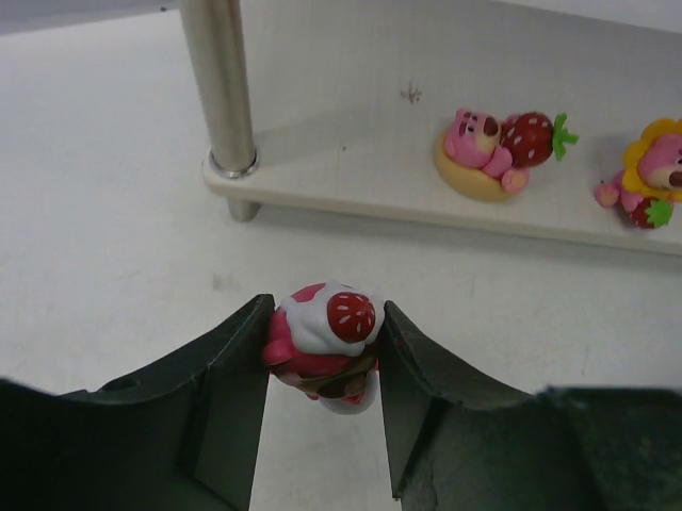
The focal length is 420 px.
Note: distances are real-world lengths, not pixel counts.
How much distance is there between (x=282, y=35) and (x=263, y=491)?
305 millimetres

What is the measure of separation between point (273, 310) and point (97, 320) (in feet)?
0.633

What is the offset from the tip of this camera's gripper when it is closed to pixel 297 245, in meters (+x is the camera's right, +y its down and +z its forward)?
(-0.025, -0.028, 0.164)

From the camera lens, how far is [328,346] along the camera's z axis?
0.117 m

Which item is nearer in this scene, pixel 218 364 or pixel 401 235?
pixel 218 364

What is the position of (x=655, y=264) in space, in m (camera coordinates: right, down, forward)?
(0.266, 0.003, 0.348)

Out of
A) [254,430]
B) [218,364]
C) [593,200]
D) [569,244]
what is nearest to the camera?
[218,364]

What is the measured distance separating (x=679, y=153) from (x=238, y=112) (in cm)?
24.7

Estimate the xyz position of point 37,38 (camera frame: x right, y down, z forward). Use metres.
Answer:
(-0.250, -0.184, 0.345)

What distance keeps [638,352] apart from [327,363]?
0.310 meters

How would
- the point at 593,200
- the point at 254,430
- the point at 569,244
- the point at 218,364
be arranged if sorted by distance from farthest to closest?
1. the point at 569,244
2. the point at 593,200
3. the point at 254,430
4. the point at 218,364

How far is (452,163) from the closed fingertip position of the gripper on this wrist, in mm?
153

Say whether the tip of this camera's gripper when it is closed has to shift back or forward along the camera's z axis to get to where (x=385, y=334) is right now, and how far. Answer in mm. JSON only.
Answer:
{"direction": "back", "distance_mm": 23}

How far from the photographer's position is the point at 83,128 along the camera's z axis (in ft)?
1.059

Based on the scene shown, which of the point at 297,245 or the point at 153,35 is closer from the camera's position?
the point at 297,245

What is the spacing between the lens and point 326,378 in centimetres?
12.5

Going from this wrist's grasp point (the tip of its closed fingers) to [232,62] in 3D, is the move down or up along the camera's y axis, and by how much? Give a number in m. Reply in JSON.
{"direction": "up", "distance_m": 0.102}

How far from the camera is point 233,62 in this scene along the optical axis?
179 millimetres

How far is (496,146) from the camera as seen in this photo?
244 mm

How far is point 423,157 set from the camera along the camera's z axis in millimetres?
276

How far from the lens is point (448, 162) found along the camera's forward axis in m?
0.259

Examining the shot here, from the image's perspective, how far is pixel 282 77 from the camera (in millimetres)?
283

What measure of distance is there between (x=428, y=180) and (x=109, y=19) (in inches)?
12.46

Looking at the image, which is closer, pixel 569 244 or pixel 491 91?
pixel 491 91

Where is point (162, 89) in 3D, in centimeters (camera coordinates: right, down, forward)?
(-14.6, -14.1, 34.4)

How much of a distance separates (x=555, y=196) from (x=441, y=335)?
0.405 feet

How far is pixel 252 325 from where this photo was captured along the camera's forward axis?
11.8cm
